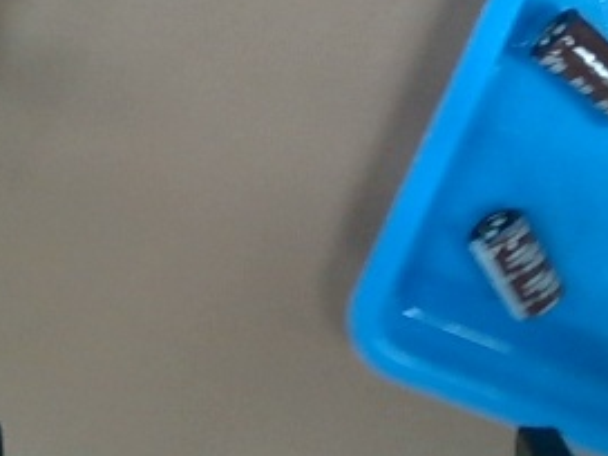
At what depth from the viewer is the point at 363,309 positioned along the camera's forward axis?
0.42 m

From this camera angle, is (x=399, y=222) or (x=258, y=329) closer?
(x=399, y=222)

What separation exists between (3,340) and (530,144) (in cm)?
29.0

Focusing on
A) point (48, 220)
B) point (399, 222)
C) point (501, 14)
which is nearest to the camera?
point (501, 14)

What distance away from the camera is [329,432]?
47.9cm

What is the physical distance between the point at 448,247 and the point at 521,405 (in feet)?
0.28

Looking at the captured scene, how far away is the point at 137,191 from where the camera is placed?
433 mm

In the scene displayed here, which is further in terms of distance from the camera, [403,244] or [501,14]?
[403,244]

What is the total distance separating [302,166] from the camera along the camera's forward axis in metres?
0.43

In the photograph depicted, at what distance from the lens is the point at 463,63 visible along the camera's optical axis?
1.231ft

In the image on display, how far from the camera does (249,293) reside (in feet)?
1.48

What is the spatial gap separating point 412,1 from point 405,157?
7.6 cm

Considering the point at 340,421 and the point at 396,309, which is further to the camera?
the point at 340,421

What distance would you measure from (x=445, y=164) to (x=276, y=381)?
155 mm

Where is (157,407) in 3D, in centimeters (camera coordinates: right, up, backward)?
(-7.8, -9.5, -47.6)

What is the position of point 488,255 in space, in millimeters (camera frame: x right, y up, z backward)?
(87, -13, -412)

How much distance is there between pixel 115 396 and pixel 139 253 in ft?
0.28

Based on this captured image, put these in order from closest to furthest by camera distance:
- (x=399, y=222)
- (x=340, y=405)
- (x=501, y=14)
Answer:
(x=501, y=14) < (x=399, y=222) < (x=340, y=405)

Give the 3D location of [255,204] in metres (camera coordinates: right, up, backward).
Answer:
(-0.024, 0.012, -0.434)

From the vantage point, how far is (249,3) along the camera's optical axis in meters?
0.40

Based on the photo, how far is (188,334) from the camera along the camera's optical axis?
46.0 centimetres

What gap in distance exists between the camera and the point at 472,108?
38.2cm
